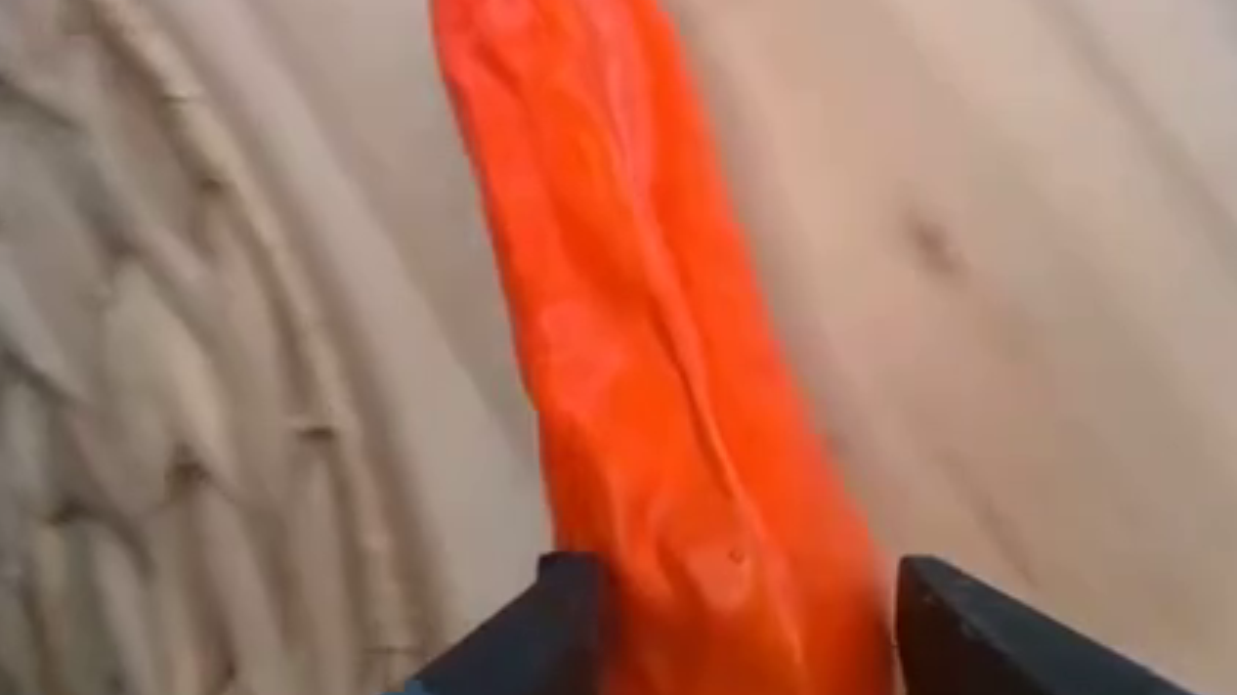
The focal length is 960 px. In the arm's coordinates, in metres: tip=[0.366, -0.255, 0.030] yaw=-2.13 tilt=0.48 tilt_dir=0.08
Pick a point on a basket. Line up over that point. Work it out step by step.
Basket: at (7, 203)
Spot straight below the gripper: (765, 590)
Offset right in the image ≈ -0.128 m
Offset up in the image ≈ 0.056 m
Image right, in the arm's axes = (cos(yaw), sin(yaw)) = (cos(-2.13), sin(-2.13)) = (-0.531, -0.848)
Image up, in the arm's axes = (-sin(yaw), cos(yaw)) = (0.848, -0.531)
Move = offset right × image right + offset up × image up = -0.128 × (-0.531, -0.848) + 0.056 × (0.848, -0.531) = (0.115, 0.079) m
Goal = tip + move = (0.366, -0.255) + (0.115, 0.079) = (0.481, -0.176) m
Distance to move = √(0.115² + 0.079²) = 0.140 m
Lined up before moving (within 0.02 m)? 0.140 ≥ 0.02, so no
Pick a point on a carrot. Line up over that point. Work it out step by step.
Carrot: at (690, 476)
Spot straight below the gripper: (765, 590)
Offset right in the image ≈ -0.008 m
Offset up in the image ≈ 0.013 m
Image right, in the arm's axes = (cos(yaw), sin(yaw)) = (cos(-2.13), sin(-2.13)) = (-0.531, -0.848)
Image up, in the arm's axes = (-sin(yaw), cos(yaw)) = (0.848, -0.531)
Move = offset right × image right + offset up × image up = -0.008 × (-0.531, -0.848) + 0.013 × (0.848, -0.531) = (0.015, 0.000) m
Goal = tip + move = (0.366, -0.255) + (0.015, 0.000) = (0.381, -0.255) m
Distance to move = √(0.015² + 0.000²) = 0.015 m
Lined up before moving (within 0.02 m)? 0.015 < 0.02, so yes
